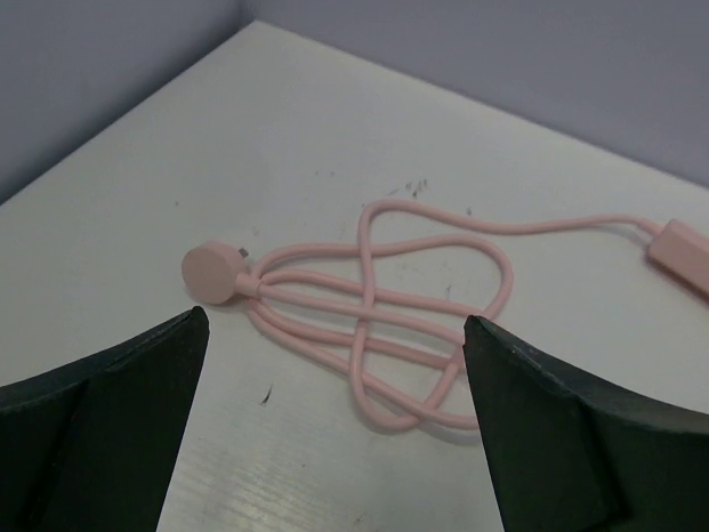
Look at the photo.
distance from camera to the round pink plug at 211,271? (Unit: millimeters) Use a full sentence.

The distance between the lens and the round pink plug at 211,271 is 269 millimeters.

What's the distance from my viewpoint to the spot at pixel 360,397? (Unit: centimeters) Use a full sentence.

The range from the camera to the spot at pixel 360,397 is 25.4 centimeters.

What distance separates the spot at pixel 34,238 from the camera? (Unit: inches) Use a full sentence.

Relative to the camera, the spot at pixel 34,238 sits at a depth of 11.1 inches.

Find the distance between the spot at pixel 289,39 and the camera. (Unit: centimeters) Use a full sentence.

Relative to the camera, the spot at pixel 289,39 sits at a depth of 49.7 centimeters.

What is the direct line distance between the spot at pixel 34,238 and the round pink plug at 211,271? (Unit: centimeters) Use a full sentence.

distance from the spot at pixel 34,238 to the round pink plug at 211,271 is roughly 12.1 centimeters

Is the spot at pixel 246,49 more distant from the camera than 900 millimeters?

no

